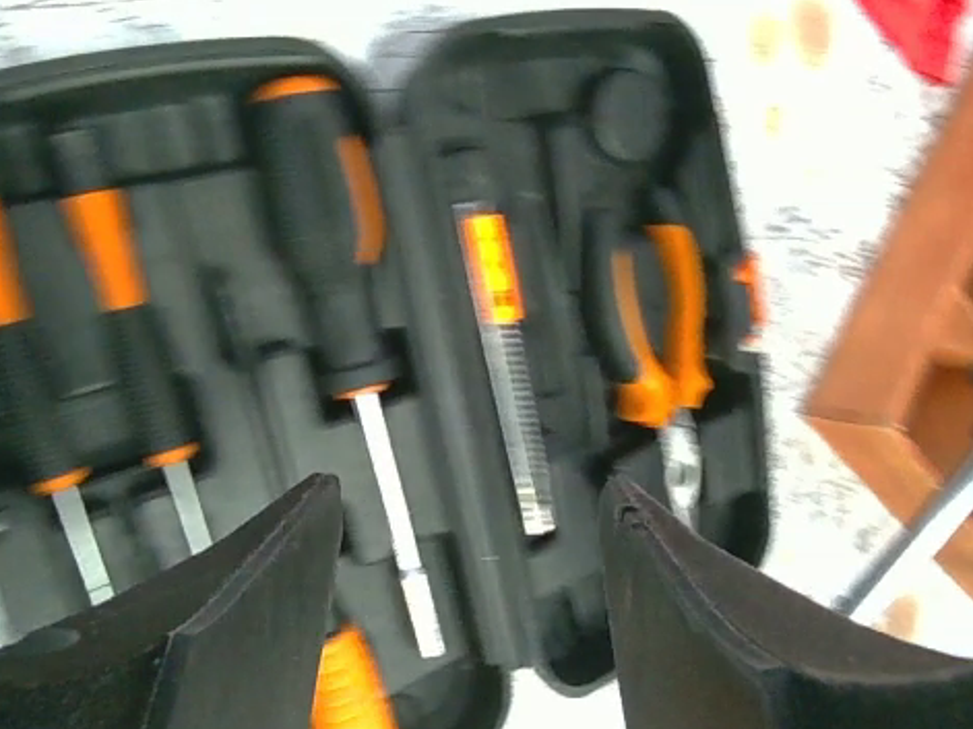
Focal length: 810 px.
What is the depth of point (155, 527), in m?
0.23
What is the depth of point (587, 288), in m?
0.31
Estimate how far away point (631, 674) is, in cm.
11.8
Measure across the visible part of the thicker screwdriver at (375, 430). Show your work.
Actual size: about 19.6 cm
Endpoints: (294, 77), (427, 655)
Size in pixels = sqrt((427 - 294)^2 + (655 - 77)^2) = 593 px
